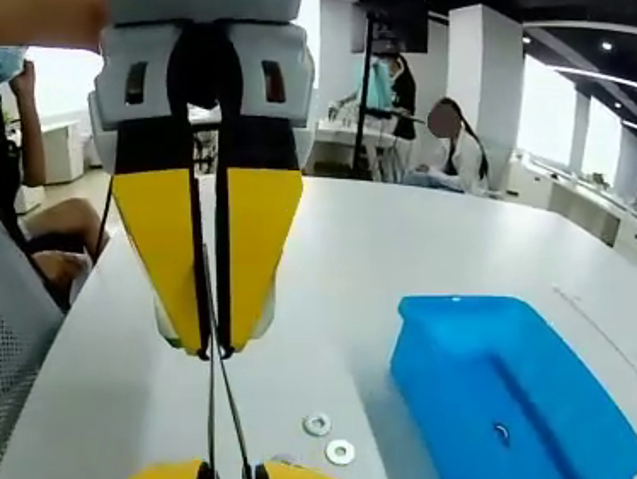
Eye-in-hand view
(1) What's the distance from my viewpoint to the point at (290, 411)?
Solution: Close to 18.8 centimeters.
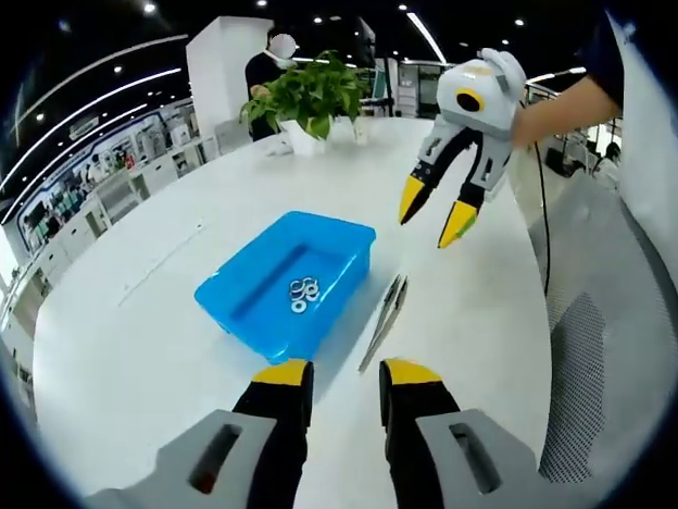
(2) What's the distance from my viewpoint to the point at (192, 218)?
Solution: Close to 44.0 centimeters.
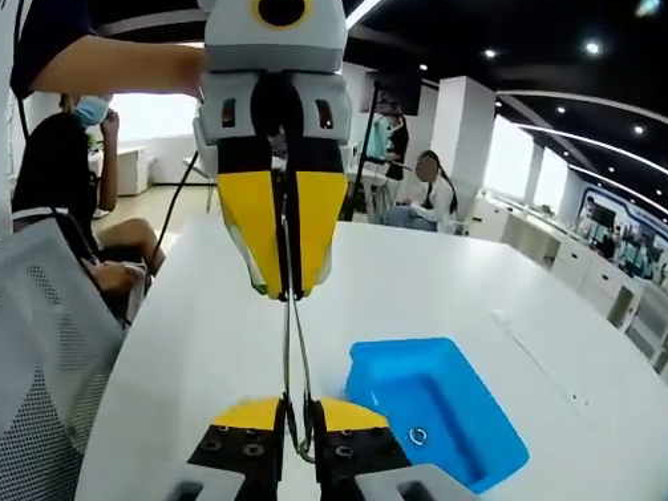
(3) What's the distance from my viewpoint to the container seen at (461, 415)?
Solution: Close to 22.6 centimeters.
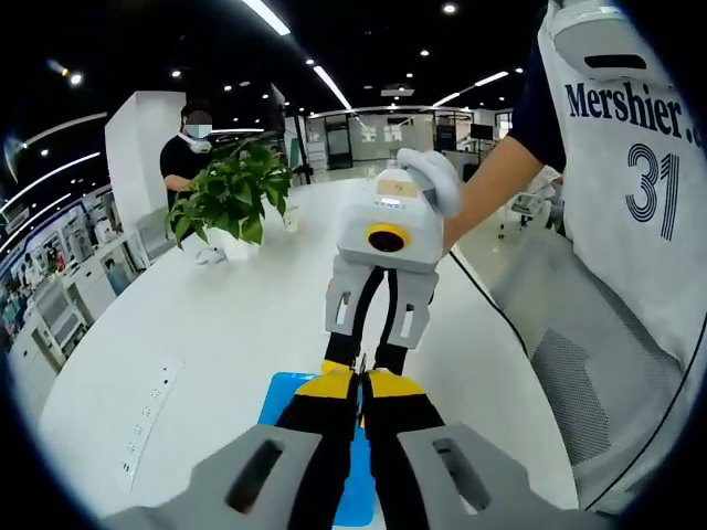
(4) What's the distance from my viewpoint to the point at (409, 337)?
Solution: Close to 16.5 centimeters.
